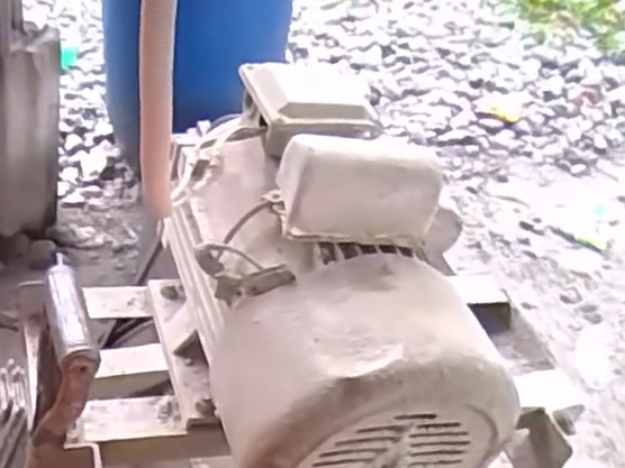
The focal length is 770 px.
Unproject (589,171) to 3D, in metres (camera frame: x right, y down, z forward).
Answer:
(0.900, -0.209, 2.801)

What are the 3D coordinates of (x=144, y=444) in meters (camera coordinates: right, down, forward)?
(-0.178, 0.225, 0.794)

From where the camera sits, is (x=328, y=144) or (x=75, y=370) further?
(x=328, y=144)

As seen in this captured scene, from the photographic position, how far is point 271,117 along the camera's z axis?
0.782 metres

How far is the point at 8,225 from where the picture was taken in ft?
6.253

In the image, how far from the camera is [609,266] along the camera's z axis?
2.445 meters

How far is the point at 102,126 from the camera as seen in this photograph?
8.379 ft

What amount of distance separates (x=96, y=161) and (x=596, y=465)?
63.31 inches

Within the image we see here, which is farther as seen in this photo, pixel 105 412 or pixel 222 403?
pixel 105 412

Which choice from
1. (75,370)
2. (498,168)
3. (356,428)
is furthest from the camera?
(498,168)

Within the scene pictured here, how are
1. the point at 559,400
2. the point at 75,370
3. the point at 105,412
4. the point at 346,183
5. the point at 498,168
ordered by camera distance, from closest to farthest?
the point at 75,370, the point at 346,183, the point at 105,412, the point at 559,400, the point at 498,168

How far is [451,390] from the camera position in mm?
640

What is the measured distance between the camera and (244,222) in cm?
75.6

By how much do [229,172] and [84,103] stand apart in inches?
79.45

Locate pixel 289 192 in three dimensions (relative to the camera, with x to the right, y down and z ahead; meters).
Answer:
(-0.023, -0.039, 0.725)

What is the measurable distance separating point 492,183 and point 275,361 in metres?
2.087

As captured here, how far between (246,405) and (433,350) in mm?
165

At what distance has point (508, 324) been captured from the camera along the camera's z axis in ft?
3.822

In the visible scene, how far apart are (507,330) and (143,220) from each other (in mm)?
1260

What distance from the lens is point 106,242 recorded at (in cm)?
200.8

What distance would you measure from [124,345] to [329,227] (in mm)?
565

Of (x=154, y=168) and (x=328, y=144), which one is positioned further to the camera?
(x=328, y=144)

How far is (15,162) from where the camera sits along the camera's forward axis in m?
1.793
